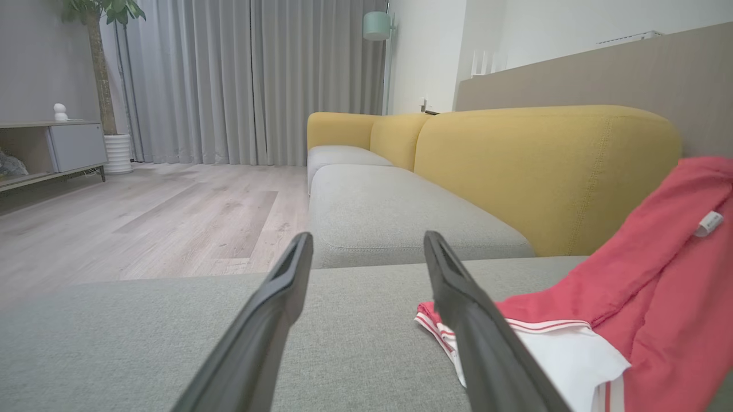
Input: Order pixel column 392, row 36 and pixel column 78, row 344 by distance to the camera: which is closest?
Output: pixel column 78, row 344
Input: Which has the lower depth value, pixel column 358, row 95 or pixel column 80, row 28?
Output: pixel column 80, row 28
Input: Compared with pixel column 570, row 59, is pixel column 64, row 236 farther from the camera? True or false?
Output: true
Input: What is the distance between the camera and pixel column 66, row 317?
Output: around 0.29 m
